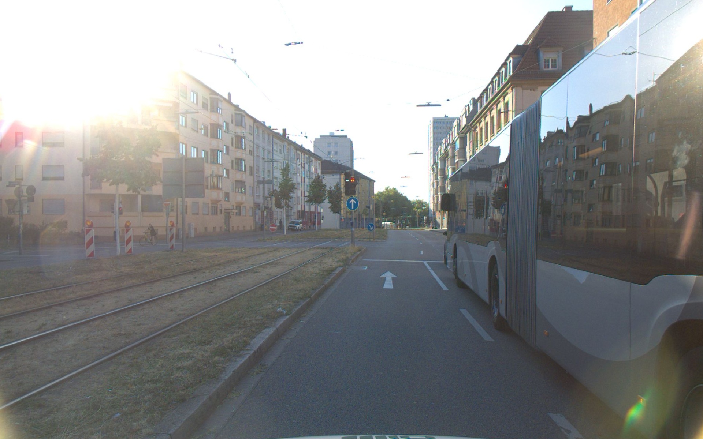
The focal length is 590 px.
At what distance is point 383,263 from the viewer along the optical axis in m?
21.8

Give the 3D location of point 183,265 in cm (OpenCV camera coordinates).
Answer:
(-615, 165, 2090)

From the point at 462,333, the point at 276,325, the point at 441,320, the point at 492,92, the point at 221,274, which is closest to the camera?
the point at 276,325

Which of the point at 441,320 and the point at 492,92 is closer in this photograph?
the point at 441,320

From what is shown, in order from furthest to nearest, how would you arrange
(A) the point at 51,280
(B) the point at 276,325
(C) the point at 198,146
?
(C) the point at 198,146, (A) the point at 51,280, (B) the point at 276,325

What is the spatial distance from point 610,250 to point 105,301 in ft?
31.6

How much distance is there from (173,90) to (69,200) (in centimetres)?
1295

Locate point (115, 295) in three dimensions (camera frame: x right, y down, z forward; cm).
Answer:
(-500, 157, 1222)

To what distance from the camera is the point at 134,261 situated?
21.5 meters

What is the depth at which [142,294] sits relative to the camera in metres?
12.4

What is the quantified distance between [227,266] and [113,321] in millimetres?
11321

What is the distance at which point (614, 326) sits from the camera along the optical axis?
160 inches

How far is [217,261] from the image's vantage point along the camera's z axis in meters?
22.3

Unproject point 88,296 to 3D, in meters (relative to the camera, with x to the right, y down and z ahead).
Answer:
(-5.54, 1.57, 12.16)

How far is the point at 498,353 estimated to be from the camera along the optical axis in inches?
281

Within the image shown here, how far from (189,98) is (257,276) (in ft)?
157

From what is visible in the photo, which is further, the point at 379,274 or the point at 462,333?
the point at 379,274

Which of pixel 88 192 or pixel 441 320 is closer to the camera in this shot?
pixel 441 320

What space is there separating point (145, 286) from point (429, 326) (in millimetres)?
7929

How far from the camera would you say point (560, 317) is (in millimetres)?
5378

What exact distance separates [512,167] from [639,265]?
4031 millimetres

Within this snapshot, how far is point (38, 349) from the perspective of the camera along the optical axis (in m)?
6.89

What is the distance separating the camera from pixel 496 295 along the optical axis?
903cm
